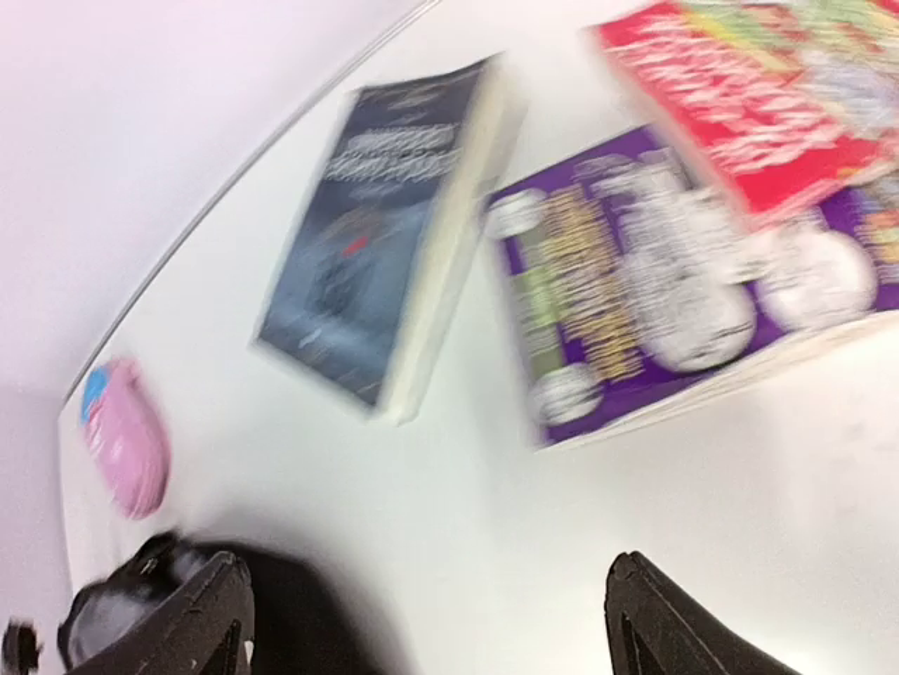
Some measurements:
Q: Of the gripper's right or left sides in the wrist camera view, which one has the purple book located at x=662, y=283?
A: right
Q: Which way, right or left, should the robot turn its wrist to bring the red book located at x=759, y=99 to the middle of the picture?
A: right
